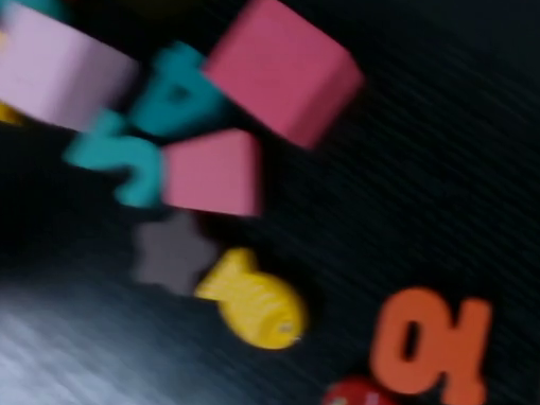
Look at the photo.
How wide does the hand have to open to take the yellow fish?
0.030 metres.
Guess the length of the yellow fish.
A. 0.047 metres
B. 0.021 metres
A.
How far away does the orange number ten sit from the point where this was shot?
A. 0.249 metres
B. 0.121 metres
A.
